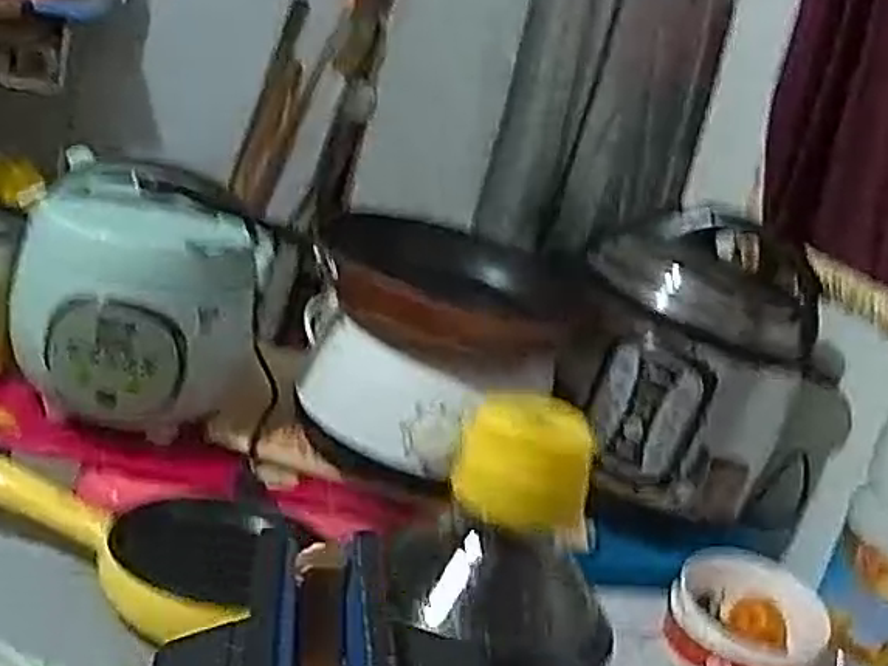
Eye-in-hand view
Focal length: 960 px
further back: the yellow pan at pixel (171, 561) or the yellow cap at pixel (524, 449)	yellow pan
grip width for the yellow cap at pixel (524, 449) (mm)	34
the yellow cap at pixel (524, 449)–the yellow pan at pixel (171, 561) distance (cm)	38.8
